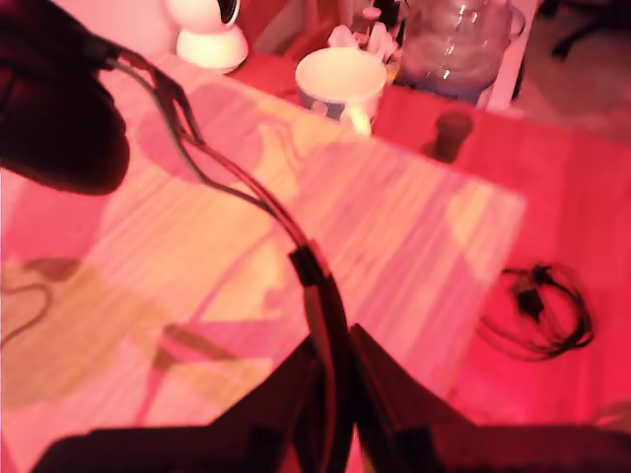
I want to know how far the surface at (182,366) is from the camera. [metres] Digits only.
0.184

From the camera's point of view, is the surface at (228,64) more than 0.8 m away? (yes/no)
no

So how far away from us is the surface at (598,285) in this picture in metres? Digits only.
0.377

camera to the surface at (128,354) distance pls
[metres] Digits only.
0.187

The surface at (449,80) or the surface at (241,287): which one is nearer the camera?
surface at (241,287)

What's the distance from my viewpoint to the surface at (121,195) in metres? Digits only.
0.240

